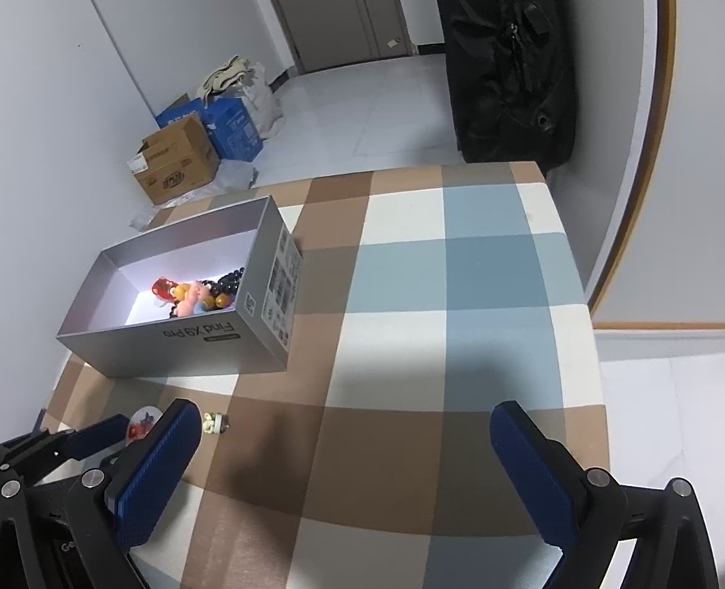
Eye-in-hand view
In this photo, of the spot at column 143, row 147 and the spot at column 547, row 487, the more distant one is the spot at column 143, row 147.
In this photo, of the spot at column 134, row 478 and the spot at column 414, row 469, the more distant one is the spot at column 414, row 469.
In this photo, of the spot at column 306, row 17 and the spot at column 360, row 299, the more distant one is the spot at column 306, row 17.
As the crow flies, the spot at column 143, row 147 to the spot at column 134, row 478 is 131.2cm.
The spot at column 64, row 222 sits 75.7cm from the camera.
